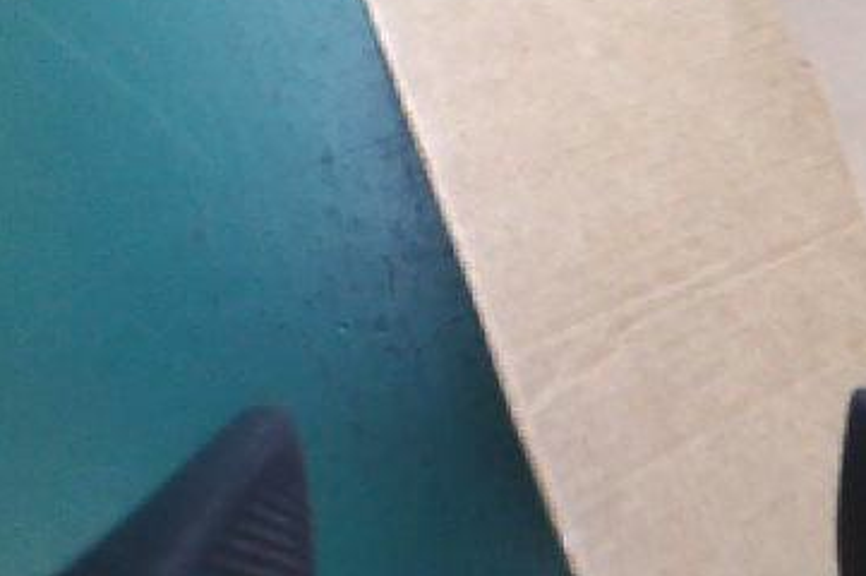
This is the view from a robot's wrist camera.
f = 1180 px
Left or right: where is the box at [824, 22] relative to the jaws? right
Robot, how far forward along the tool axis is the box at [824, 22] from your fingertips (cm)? 21.6
